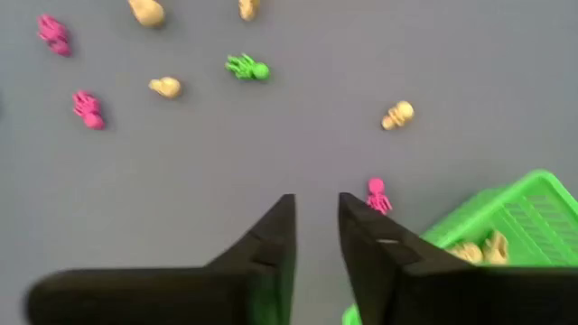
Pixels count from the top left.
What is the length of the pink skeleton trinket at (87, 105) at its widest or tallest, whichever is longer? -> ~37 mm
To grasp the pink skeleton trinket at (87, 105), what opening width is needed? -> ~17 mm
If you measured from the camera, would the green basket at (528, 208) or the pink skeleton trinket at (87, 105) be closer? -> the green basket
